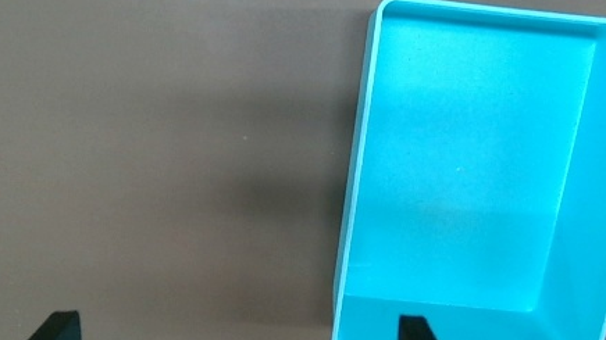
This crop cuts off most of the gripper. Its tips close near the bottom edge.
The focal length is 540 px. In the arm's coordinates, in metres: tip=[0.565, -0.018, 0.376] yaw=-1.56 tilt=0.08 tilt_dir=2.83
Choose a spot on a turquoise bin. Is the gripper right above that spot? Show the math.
Turquoise bin: at (506, 135)
Going straight down, the gripper lands at: (274, 122)
Offset right in the picture ≈ 0.230 m
Offset up in the picture ≈ -0.014 m
Picture right, in the arm's axes = (cos(yaw), sin(yaw)) = (cos(-1.56), sin(-1.56)) = (0.011, -1.000)
Picture up, in the arm's axes = (-sin(yaw), cos(yaw)) = (1.000, 0.011)
Move = offset right × picture right + offset up × picture up = 0.230 × (0.011, -1.000) + (-0.014) × (1.000, 0.011) = (-0.011, -0.230) m
Target = tip + move = (0.565, -0.018) + (-0.011, -0.230) = (0.554, -0.248) m
Distance to move = √((-0.011)² + (-0.230)²) = 0.230 m
Lined up (within 0.02 m)? 0.230 ≥ 0.02, so no
